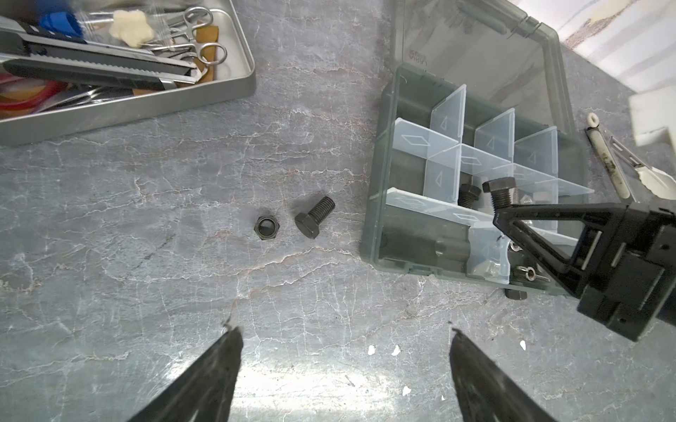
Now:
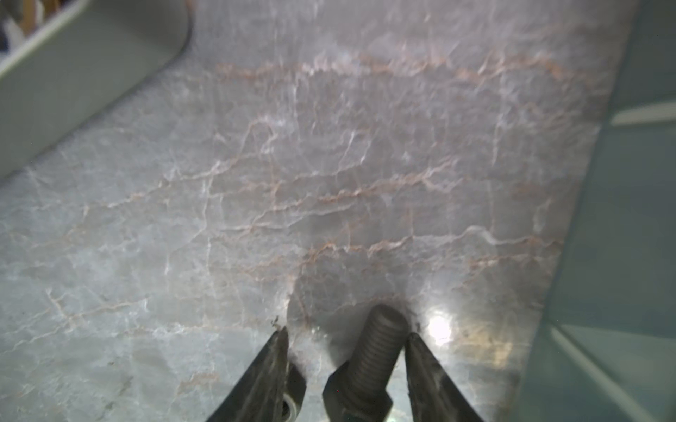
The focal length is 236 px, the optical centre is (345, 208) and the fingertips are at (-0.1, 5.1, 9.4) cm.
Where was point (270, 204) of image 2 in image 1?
[275, 151]
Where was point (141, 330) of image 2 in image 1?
[191, 204]
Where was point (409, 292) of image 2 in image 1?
[326, 191]
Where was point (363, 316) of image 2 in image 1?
[308, 200]
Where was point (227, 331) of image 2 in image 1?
[244, 206]
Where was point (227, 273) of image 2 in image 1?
[250, 177]
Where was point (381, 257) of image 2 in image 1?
[316, 176]
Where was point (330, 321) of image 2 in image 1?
[294, 202]
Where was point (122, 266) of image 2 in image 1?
[193, 169]
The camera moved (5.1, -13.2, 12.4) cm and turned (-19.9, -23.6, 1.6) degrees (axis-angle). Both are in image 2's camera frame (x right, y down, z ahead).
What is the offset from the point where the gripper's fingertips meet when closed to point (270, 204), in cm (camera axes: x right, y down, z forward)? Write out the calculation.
Same point in image 1: (275, 151)
Lens distortion: small, but non-square pixels can throw off triangulation
Estimated depth ≈ 9.2 cm
Right of the camera = (x - centre x) × depth / focal length = (270 - 345) × 9.2 / 236 = -2.9 cm
Down from the camera = (y - centre y) × depth / focal length = (204 - 208) × 9.2 / 236 = -0.2 cm
Offset = (right, down, depth) - fingertips = (-2.9, -0.2, 9.2) - (-0.1, 5.1, 9.4) = (-2.8, -5.3, -0.2) cm
Between the fingers? no
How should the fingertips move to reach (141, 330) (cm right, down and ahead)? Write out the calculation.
Same point in image 1: (191, 204)
Lens distortion: small
Corrected for the turn = (191, 204) rotated by (19.9, 23.6, -1.6) degrees = (300, 127)
Shift in y = 127 - 330 = -203 px
Pixels from centre = 127 - 208 = -81 px
Depth = (focal length × move down - pixels from centre × move ahead) / shift = (236 × (-13.2) - (-81) × 12.4) / (-203) = (-3115.2 - (-1004.4)) / (-203) = -2110.8 / (-203) = 10.4 cm
Right of the camera ≈ -9.1 cm
Down from the camera ≈ 5.0 cm
Offset = (right, down, depth) - fingertips = (-9.1, 5.0, 10.4) - (-0.1, 5.1, 9.4) = (-9.0, -0.1, 1.0) cm
Between the fingers? no
